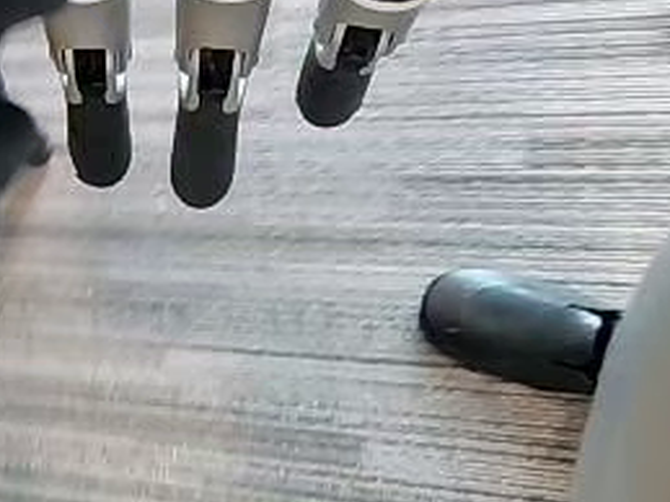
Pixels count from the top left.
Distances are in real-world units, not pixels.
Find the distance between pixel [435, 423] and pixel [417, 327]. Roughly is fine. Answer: 6 centimetres
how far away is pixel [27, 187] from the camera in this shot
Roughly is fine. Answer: 60 centimetres
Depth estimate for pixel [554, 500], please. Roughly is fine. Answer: 54 centimetres
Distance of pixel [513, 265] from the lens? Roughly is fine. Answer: 56 centimetres
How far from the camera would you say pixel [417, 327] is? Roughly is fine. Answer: 56 centimetres
